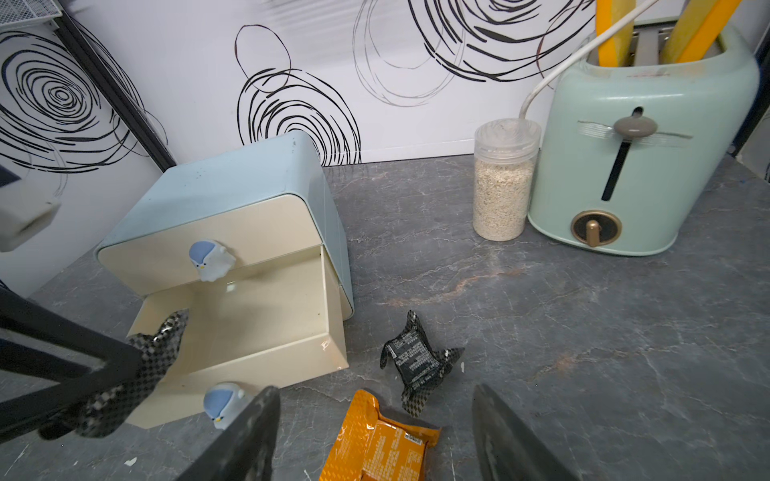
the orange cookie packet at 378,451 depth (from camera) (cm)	20.6
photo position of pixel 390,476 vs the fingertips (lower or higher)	lower
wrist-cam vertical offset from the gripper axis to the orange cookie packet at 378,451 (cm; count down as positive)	+14.0
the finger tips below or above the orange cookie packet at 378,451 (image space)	above
